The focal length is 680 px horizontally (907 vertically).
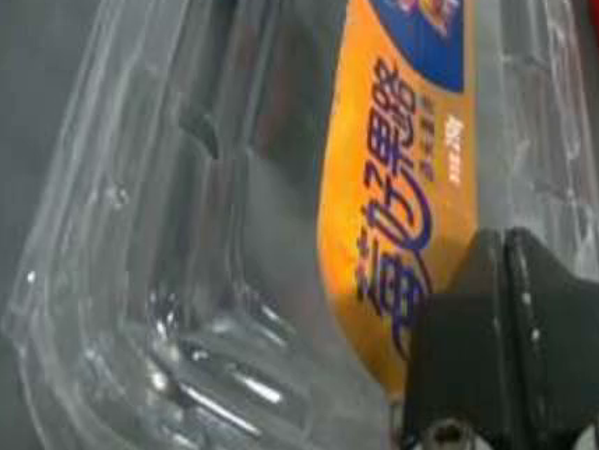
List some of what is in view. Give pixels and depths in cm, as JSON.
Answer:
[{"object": "lid", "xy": [390, 60], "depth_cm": 15.4}]

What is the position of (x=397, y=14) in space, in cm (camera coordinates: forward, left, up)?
(16.1, -2.4, 3.8)

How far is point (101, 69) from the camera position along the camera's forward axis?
0.15 m

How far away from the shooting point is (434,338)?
0.373 feet

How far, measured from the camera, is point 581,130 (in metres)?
0.31

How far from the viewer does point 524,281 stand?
121 millimetres

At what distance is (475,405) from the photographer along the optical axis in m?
0.10

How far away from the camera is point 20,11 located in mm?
134

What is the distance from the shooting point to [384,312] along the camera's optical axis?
0.13 meters

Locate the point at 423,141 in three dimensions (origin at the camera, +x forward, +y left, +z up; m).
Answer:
(0.151, -0.028, 0.014)

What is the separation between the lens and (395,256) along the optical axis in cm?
13.8

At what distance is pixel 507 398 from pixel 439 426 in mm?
14
